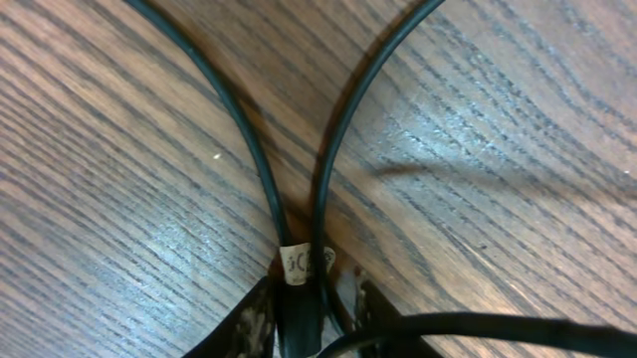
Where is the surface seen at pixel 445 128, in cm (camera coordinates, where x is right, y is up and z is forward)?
(3.3, 1.3, 8.5)

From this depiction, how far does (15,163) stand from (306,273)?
0.085m

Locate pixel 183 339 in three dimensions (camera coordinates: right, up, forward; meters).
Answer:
(-0.043, -0.051, 0.102)

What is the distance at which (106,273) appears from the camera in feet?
0.313

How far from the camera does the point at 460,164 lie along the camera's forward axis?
0.286ft

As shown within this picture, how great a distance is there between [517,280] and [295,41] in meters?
0.094

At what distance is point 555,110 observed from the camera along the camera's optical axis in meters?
0.084

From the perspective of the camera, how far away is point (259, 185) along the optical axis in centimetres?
8.9

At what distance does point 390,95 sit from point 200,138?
51 mm

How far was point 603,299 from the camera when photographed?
98 millimetres

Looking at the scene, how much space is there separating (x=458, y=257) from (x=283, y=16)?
0.266ft

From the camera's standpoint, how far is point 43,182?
8.8cm

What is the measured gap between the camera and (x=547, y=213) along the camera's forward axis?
0.299 ft

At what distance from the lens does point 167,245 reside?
93 mm

